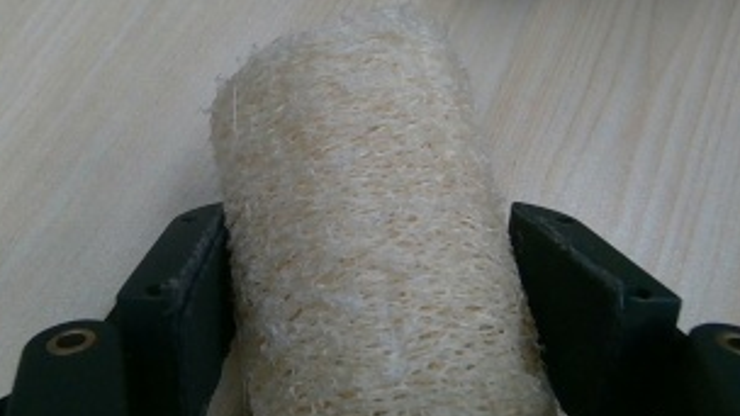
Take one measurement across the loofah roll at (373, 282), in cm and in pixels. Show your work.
Physical span ≈ 4.2 cm
Opposite edges: (240, 319), (508, 246)
Apparent span = √((508 − 240)² + (319 − 246)²) = 278 px
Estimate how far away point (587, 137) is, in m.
0.14
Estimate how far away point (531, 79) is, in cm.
14.3
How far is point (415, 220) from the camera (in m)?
0.07
